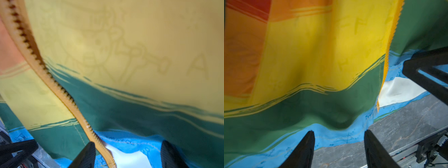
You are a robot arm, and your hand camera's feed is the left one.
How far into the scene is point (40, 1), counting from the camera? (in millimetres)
Around 62 millimetres

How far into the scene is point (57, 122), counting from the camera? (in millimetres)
Around 128 millimetres

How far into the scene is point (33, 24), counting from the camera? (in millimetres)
Around 70 millimetres

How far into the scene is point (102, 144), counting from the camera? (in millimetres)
Around 125 millimetres

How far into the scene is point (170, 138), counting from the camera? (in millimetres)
Around 75 millimetres

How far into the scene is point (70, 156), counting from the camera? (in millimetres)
Around 153 millimetres

